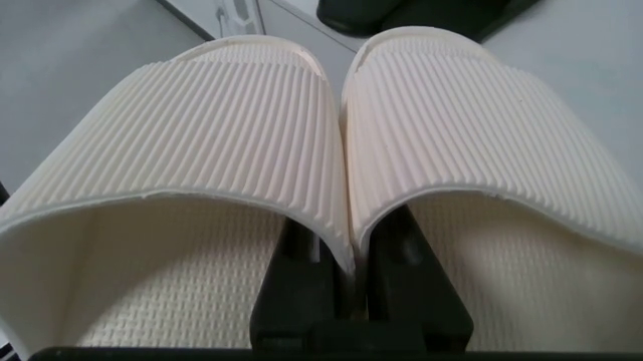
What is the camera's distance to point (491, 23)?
375 mm

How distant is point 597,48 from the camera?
337 mm

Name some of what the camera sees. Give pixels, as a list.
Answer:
- white slippers (342, 159)

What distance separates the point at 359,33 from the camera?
37.3cm

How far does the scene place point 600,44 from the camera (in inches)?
13.21

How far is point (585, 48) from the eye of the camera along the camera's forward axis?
0.342 m
